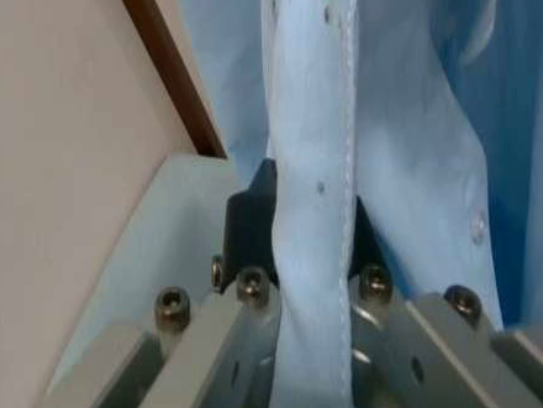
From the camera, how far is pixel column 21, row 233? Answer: approx. 55.1 cm
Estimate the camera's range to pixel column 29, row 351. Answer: approx. 55.4 cm
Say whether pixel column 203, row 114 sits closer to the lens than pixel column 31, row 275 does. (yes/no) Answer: no
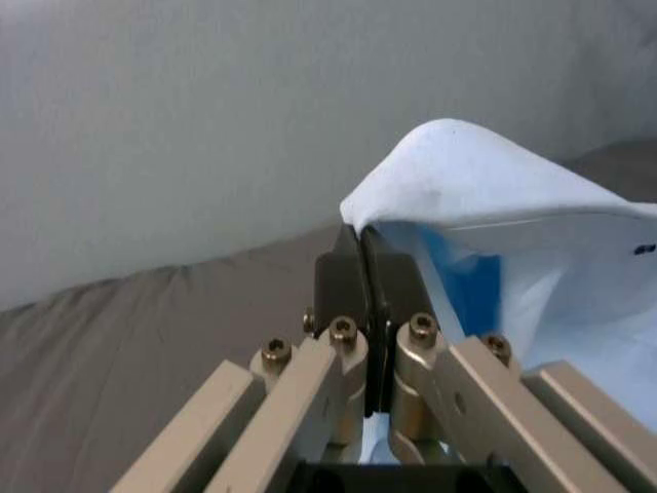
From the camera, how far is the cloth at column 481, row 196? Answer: approx. 15.0 cm
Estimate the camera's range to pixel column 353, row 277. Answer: approx. 11.5 cm
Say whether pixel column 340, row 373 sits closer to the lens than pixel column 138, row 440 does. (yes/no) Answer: yes
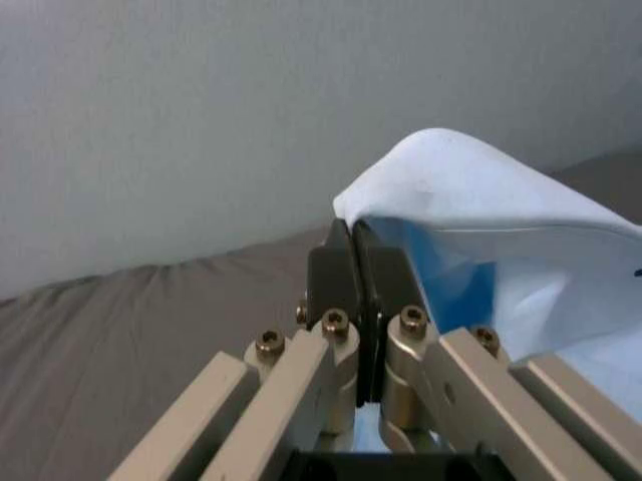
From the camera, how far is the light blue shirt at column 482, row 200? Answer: approx. 14.7 cm
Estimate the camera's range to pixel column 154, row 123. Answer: approx. 48.8 cm
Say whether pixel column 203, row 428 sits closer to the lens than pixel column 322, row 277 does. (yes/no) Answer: yes
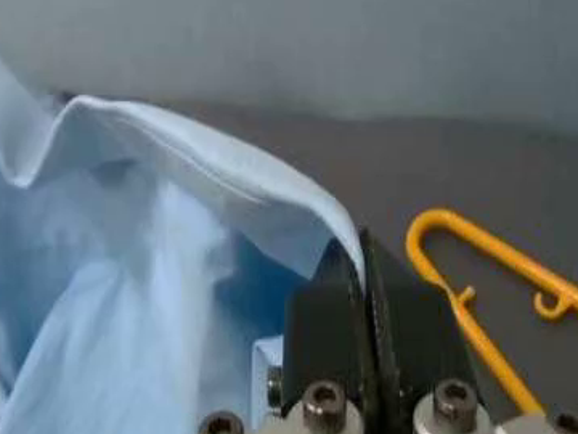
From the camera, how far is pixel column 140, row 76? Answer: approx. 70.9 cm
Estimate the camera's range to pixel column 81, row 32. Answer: approx. 71.6 cm
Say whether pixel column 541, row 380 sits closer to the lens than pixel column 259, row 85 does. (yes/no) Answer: yes
